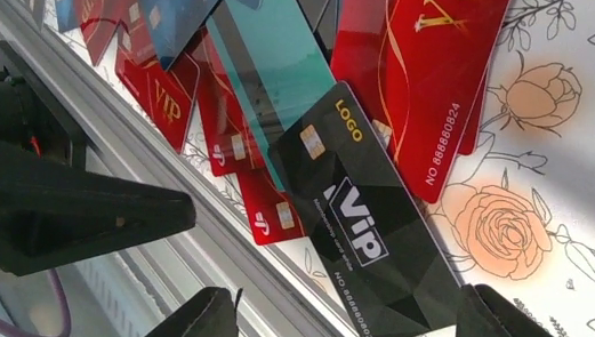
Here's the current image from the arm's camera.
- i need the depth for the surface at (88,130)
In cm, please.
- approximately 35.1 cm
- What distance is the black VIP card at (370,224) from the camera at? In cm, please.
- approximately 16.9 cm
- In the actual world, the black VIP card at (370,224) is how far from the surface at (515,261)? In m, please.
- approximately 0.051 m
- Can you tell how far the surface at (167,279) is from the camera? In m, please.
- approximately 0.298 m
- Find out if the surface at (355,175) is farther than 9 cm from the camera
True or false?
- true
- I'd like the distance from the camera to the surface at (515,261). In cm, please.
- approximately 13.3 cm
